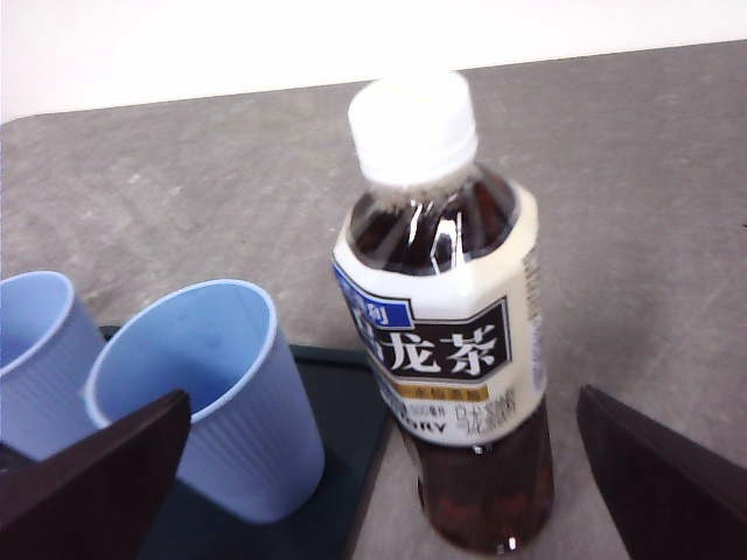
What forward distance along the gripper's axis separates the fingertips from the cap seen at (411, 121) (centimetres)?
1.7 cm
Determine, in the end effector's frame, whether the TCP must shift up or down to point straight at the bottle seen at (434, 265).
up
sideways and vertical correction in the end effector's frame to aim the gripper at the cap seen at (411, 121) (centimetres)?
right 0.5 cm, then up 6.2 cm
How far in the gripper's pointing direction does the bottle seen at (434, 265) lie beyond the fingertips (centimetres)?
2.1 cm
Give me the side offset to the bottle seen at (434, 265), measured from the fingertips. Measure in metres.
right 0.012 m
